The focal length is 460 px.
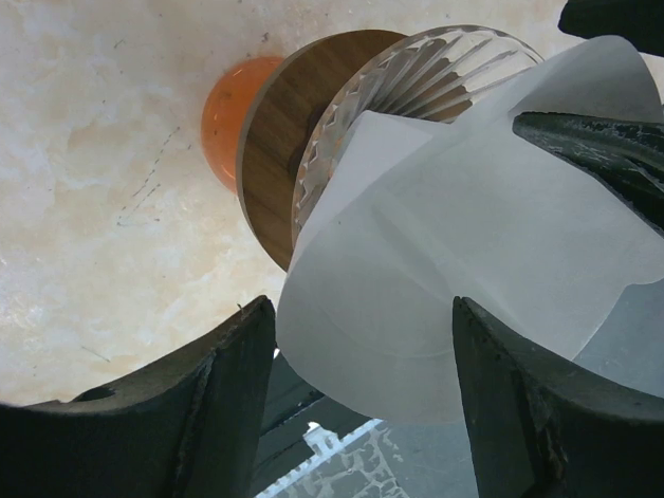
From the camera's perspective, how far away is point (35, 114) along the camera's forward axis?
0.25 metres

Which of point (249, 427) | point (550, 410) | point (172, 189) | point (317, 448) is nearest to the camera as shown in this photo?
point (550, 410)

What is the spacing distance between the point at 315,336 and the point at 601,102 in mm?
103

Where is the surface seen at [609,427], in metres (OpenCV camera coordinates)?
(0.034, 0.022, 0.053)

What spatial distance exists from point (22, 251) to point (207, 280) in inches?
4.06

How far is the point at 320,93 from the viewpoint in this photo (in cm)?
15.1

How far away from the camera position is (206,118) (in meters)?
0.27

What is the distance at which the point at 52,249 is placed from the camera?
27.0cm

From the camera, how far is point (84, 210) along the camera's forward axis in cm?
27.0

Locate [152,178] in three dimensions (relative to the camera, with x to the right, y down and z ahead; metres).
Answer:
(-0.106, -0.042, 0.278)

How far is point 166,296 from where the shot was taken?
1.000 feet

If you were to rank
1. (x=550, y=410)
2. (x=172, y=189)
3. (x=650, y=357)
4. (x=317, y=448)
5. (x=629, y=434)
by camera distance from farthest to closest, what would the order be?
1. (x=650, y=357)
2. (x=317, y=448)
3. (x=172, y=189)
4. (x=550, y=410)
5. (x=629, y=434)

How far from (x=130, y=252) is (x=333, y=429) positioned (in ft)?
0.73

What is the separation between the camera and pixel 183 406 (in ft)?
0.24

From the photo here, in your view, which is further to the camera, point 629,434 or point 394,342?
point 394,342

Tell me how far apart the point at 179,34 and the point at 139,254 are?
13.1 cm

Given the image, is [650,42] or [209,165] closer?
[650,42]

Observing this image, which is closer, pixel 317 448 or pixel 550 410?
pixel 550 410

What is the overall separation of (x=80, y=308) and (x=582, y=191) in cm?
28.0

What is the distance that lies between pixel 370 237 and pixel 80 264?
210 millimetres

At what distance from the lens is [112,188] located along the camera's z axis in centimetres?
27.2

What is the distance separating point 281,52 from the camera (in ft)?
0.92

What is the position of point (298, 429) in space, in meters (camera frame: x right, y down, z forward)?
(-0.027, 0.149, 0.377)
